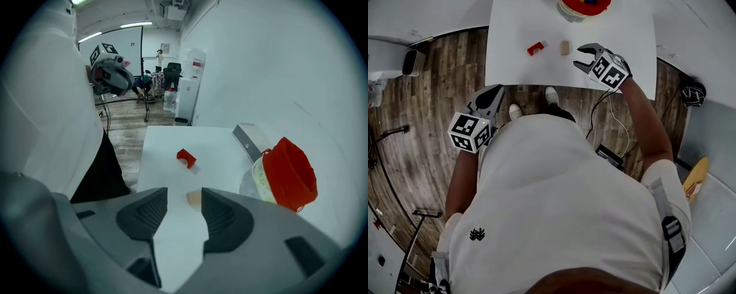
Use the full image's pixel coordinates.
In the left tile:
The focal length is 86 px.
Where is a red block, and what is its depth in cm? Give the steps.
Location: (185, 157)
Edges: (178, 151), (193, 165)
Size in the image = sqrt((193 - 178)**2 + (165 - 151)**2) = 21 px
Real size ~ 6.6 cm
Distance = focal length * real size / size in the image = 86 * 6.6 / 21 = 27.0 cm
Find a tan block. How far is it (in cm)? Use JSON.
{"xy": [194, 197], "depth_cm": 19.7}
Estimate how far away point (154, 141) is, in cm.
34.0
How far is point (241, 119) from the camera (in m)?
0.526
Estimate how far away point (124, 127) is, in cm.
144.6
